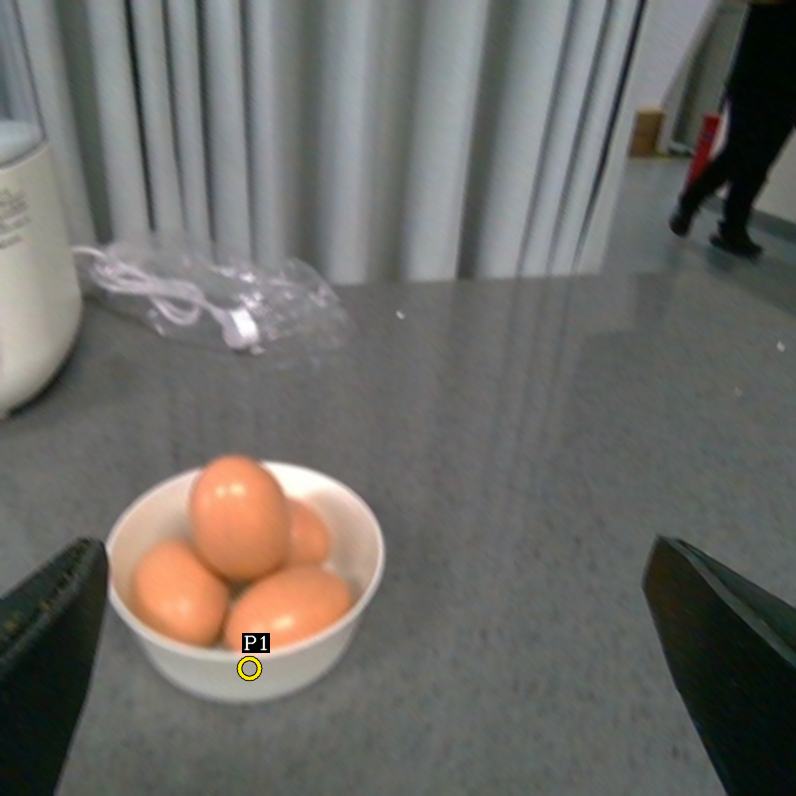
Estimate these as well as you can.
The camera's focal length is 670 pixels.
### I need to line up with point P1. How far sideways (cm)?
The off-center distance of point P1 from the gripper centerline is 3.0 cm to the left.

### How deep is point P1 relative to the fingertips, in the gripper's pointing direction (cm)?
Ignoring sideways offset, point P1 is ahead of the fingertips along the gripper's axis by 8.6 cm.

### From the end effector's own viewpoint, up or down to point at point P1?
For the jaws to point directly at point P1, the camera frame direction is down.

